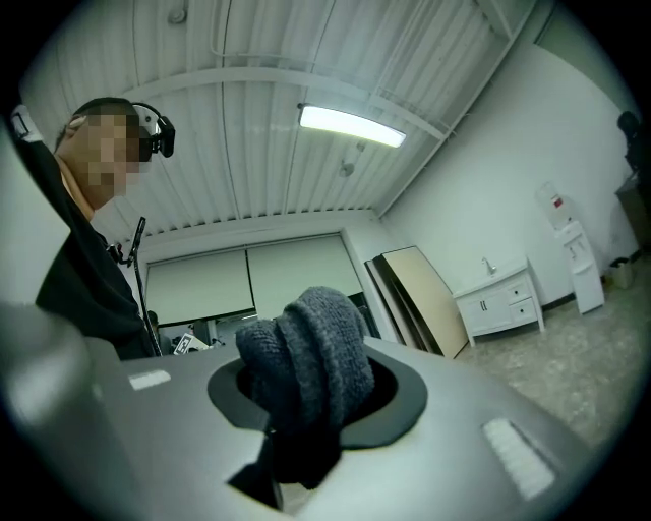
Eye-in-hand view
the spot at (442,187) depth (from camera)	199 centimeters
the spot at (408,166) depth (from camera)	228 centimeters
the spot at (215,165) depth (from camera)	137 centimeters
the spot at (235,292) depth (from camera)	209 centimeters
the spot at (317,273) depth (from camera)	259 centimeters
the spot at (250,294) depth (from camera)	214 centimeters
